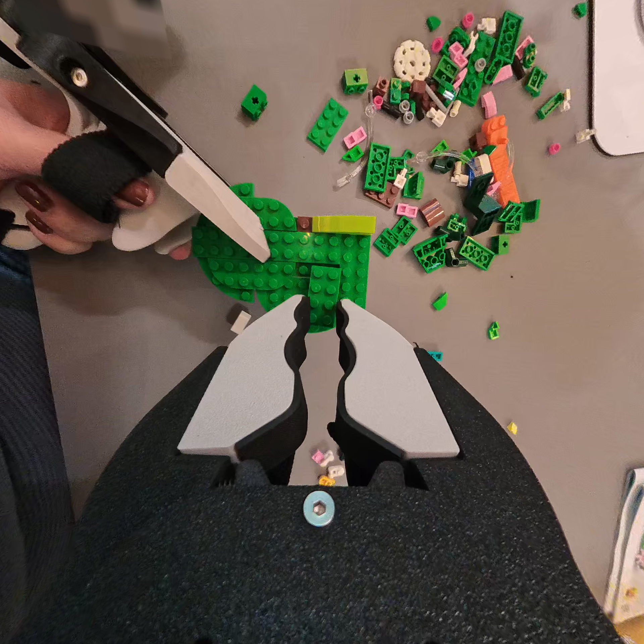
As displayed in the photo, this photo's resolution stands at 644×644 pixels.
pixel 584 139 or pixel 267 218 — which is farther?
pixel 584 139

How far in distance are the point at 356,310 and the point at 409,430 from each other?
5.8cm

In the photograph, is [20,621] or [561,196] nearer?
[20,621]

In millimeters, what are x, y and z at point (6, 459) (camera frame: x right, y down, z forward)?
(-200, 87, 172)

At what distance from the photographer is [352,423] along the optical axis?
6.9cm

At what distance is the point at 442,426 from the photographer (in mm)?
68

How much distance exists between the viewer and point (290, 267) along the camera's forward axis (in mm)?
147

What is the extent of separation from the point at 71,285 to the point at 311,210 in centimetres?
17.3

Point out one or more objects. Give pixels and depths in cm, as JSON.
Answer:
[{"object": "lime tile", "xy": [343, 223], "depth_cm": 13.8}, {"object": "booklet", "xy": [627, 540], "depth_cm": 31.8}, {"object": "table", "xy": [522, 348], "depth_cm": 25.7}, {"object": "small green plate", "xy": [324, 285], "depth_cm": 14.7}]

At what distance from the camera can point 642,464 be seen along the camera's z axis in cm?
31.0

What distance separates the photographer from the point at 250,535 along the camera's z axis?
4.6cm

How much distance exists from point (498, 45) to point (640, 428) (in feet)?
1.335

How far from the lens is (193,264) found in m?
0.194

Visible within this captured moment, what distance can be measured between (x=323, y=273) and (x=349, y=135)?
12.1 cm

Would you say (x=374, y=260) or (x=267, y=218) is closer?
(x=267, y=218)

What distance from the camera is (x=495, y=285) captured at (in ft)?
0.795

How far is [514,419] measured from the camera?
26.8 centimetres

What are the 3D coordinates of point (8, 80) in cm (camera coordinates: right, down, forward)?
(-14.0, -10.8, 12.0)
